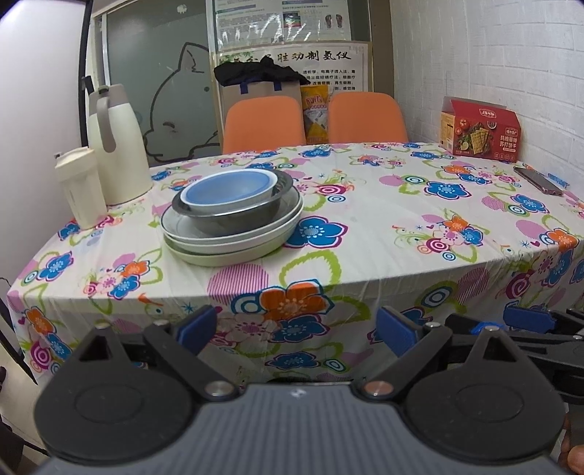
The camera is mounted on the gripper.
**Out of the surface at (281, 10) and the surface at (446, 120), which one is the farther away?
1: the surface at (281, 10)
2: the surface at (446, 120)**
1

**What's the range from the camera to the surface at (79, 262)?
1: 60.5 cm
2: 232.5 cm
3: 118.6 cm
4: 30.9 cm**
4

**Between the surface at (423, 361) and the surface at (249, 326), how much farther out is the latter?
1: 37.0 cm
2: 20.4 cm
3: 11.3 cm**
2

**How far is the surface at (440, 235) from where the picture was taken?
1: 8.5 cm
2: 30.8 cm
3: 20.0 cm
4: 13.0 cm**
2

